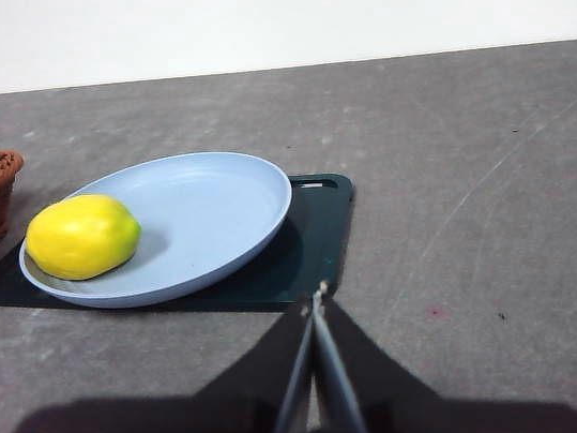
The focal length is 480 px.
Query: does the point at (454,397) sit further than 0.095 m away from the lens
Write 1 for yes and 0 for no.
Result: 1
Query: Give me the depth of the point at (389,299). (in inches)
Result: About 11.8 in.
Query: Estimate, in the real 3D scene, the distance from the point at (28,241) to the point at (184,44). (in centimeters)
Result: Just about 52.4 cm.
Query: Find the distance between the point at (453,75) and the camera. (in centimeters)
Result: 61.4 cm from the camera.
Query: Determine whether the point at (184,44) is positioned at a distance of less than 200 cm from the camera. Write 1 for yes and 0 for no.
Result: 1
